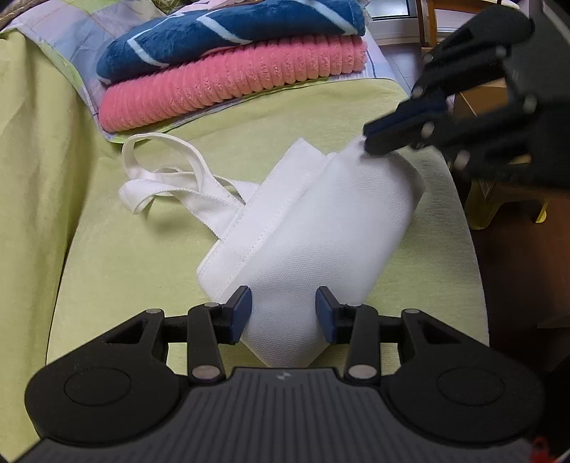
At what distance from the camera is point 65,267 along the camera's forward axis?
0.33 metres

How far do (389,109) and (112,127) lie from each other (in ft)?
1.58

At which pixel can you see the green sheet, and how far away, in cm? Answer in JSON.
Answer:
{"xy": [118, 270], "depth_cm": 27.8}

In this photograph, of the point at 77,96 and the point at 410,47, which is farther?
the point at 410,47

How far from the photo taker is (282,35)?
29.0cm

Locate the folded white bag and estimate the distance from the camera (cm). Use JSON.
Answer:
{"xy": [320, 228], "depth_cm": 17.1}

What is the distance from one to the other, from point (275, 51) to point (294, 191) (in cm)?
25.1

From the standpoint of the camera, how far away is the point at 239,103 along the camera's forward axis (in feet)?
1.26

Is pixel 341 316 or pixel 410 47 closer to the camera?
pixel 341 316

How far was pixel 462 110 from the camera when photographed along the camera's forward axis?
1.416 ft

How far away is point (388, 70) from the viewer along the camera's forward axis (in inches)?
13.29

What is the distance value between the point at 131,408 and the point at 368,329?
0.07 metres

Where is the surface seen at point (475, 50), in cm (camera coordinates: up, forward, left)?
(11.0, 10.0, -11.1)

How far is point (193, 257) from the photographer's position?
24.8 centimetres

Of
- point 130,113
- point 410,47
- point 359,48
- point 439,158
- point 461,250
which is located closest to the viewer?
point 461,250

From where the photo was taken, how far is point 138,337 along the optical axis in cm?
8.0

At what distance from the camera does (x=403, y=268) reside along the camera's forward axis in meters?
0.19

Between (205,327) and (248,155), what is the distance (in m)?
0.25

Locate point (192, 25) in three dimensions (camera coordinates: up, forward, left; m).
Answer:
(0.318, 0.295, 0.145)
